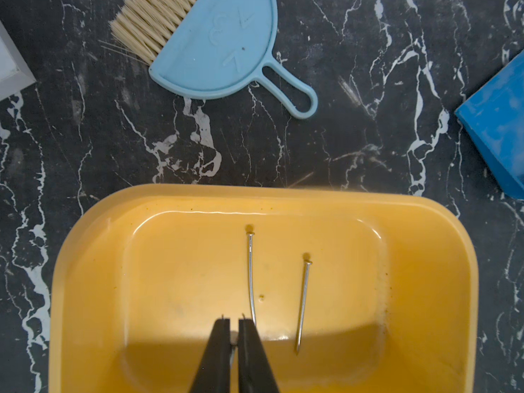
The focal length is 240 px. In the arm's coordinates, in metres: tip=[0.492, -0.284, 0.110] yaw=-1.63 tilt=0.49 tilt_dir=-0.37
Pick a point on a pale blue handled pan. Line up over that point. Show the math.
Pale blue handled pan: pixel (216, 53)
Spot straight below the gripper: (216, 266)
Error right in the image ≈ 0.000 m
Error up in the image ≈ 0.151 m
Image right, in the arm's axes = (cos(yaw), sin(yaw)) = (cos(-1.63), sin(-1.63)) = (-0.059, -0.998)
Image up, in the arm's axes = (-sin(yaw), cos(yaw)) = (0.998, -0.059)
Move = error right × image right + error up × image up = 0.000 × (-0.059, -0.998) + 0.151 × (0.998, -0.059) = (0.151, -0.009) m
Target = tip + move = (0.492, -0.284) + (0.151, -0.009) = (0.643, -0.293) m
Length of the move = √(0.151² + (-0.009)²) = 0.151 m
Lined up to begin with (within 0.02 m)? 0.151 ≥ 0.02, so no
